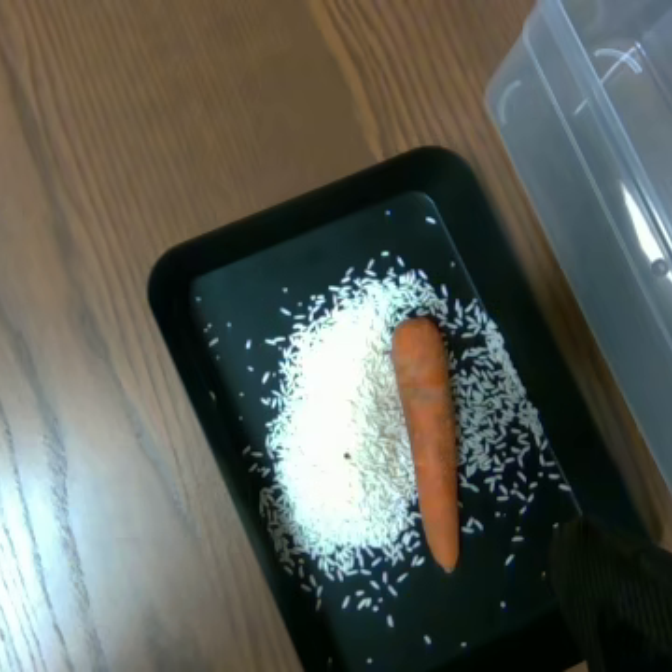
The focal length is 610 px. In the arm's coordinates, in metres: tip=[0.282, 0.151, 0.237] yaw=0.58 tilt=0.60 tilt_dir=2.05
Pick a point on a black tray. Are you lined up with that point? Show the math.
Black tray: pixel (238, 273)
Spot straight below the gripper: (230, 460)
Error right in the picture ≈ 0.002 m
Error up in the picture ≈ 0.105 m
Picture right, in the arm's axes = (cos(yaw), sin(yaw)) = (cos(0.58), sin(0.58)) = (0.836, 0.548)
Picture up, in the arm's axes = (-sin(yaw), cos(yaw)) = (-0.548, 0.836)
Move = error right · picture right + error up · picture up = 0.002 · (0.836, 0.548) + 0.105 · (-0.548, 0.836) = (-0.056, 0.089) m
Target = tip + move = (0.282, 0.151) + (-0.056, 0.089) = (0.226, 0.240) m
Distance to move = √((-0.056)² + 0.089²) = 0.105 m
Lined up (within 0.02 m)? 0.105 ≥ 0.02, so no
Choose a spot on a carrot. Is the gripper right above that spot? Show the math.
Carrot: pixel (420, 355)
Spot straight below the gripper: (230, 460)
Error right in the picture ≈ 0.100 m
Error up in the picture ≈ 0.056 m
Picture right, in the arm's axes = (cos(yaw), sin(yaw)) = (cos(0.58), sin(0.58)) = (0.836, 0.548)
Picture up, in the arm's axes = (-sin(yaw), cos(yaw)) = (-0.548, 0.836)
Move = error right · picture right + error up · picture up = 0.100 · (0.836, 0.548) + 0.056 · (-0.548, 0.836) = (0.053, 0.102) m
Target = tip + move = (0.282, 0.151) + (0.053, 0.102) = (0.335, 0.253) m
Distance to move = √(0.053² + 0.102²) = 0.115 m
Lined up (within 0.02 m)? 0.115 ≥ 0.02, so no
